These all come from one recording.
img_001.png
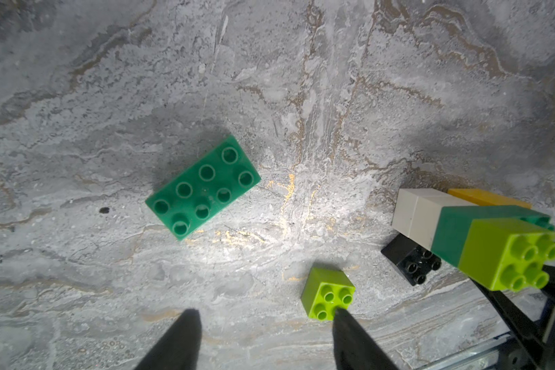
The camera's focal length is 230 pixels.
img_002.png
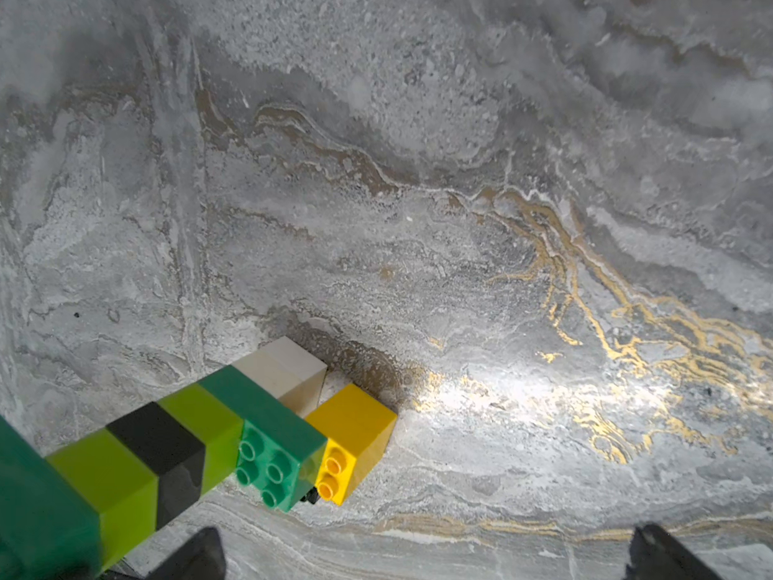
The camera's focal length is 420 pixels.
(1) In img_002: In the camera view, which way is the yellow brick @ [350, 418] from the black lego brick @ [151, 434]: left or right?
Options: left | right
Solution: right
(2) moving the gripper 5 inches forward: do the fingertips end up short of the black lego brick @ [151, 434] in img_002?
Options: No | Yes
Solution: No
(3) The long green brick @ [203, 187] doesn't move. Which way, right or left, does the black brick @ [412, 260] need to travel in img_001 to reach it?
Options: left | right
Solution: left
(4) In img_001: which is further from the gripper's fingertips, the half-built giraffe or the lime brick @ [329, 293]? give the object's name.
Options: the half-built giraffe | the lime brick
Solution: the half-built giraffe
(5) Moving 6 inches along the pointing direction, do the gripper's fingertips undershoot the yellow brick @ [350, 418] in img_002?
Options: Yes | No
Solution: No
